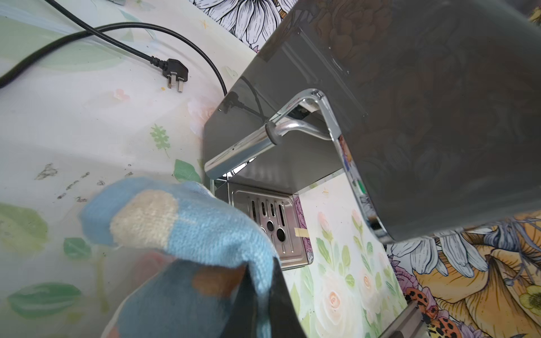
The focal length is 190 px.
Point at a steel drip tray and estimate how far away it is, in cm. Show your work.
Location: (269, 207)
Edges: (249, 186), (307, 257)
Size in the image = √((307 - 249)² + (257 - 186)²) = 92 px
Physical size ≈ 13.0 cm
Distance from the camera = focal length · physical size / size in the image = 190 · 13.0 / 92 = 26.8 cm
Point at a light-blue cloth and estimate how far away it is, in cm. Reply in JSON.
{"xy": [215, 236], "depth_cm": 8.2}
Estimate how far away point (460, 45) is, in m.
0.089
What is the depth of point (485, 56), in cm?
8.2
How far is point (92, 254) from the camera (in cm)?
15.9
